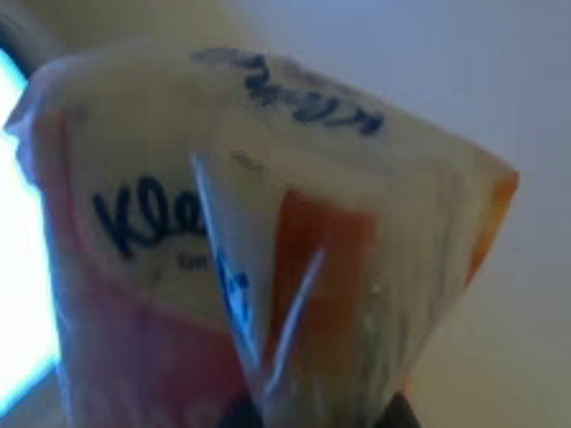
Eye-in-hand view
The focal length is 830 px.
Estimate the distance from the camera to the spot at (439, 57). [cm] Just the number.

18.8

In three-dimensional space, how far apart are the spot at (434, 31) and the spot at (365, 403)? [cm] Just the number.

12.2

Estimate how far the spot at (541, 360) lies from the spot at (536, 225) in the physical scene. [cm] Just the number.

4.1

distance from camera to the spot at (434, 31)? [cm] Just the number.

18.5

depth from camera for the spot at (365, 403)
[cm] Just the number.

8.2

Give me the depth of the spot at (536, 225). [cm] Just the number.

20.0

